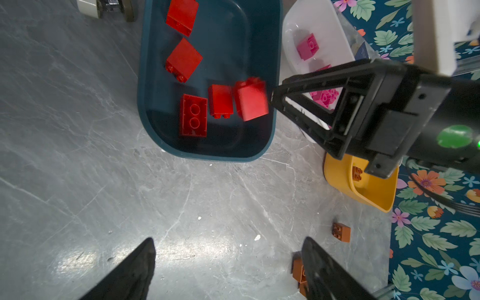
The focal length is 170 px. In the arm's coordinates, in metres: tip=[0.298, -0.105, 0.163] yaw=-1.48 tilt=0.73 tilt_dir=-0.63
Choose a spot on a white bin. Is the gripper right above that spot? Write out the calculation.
White bin: pixel (293, 31)
Where the gripper would land: (175, 197)
Error right in the picture ≈ 0.214 m
Error up in the picture ≈ 0.284 m
Picture right, in the arm's axes = (cos(yaw), sin(yaw)) = (cos(-1.48), sin(-1.48)) = (0.091, -0.996)
Picture up, in the arm's axes = (-sin(yaw), cos(yaw)) = (0.996, 0.091)
Move = error right × picture right + error up × picture up = 0.214 × (0.091, -0.996) + 0.284 × (0.996, 0.091) = (0.302, -0.187) m
New position = tip + move = (0.298, -0.105) + (0.302, -0.187) = (0.600, -0.292) m
Distance to move = √(0.302² + (-0.187)²) = 0.355 m
Lined up (within 0.02 m)? 0.355 ≥ 0.02, so no
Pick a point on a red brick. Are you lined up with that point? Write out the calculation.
Red brick: pixel (251, 100)
Where the gripper would land: (175, 197)
Error right in the picture ≈ 0.071 m
Error up in the picture ≈ 0.114 m
Picture right, in the arm's axes = (cos(yaw), sin(yaw)) = (cos(-1.48), sin(-1.48)) = (0.091, -0.996)
Picture up, in the arm's axes = (-sin(yaw), cos(yaw)) = (0.996, 0.091)
Move = error right × picture right + error up × picture up = 0.071 × (0.091, -0.996) + 0.114 × (0.996, 0.091) = (0.120, -0.060) m
New position = tip + move = (0.298, -0.105) + (0.120, -0.060) = (0.418, -0.165) m
Distance to move = √(0.120² + (-0.060)²) = 0.134 m
Lined up (within 0.02 m)? 0.134 ≥ 0.02, so no
